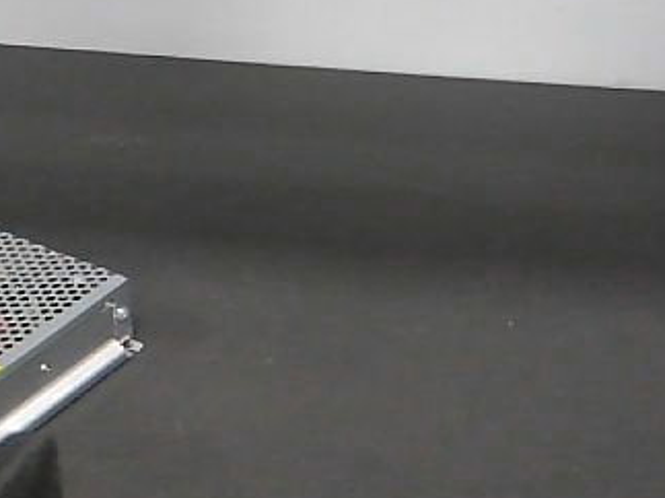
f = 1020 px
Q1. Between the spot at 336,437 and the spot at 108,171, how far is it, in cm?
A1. Roughly 29.6 cm in a straight line.

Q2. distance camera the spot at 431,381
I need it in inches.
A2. Its depth is about 19.6 in.

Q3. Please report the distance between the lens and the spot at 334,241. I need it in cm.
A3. Estimated at 60.9 cm.

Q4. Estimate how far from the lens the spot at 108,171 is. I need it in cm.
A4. Close to 68.1 cm.

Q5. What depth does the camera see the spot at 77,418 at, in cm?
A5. 47.5 cm from the camera.

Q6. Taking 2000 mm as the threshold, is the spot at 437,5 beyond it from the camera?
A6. No

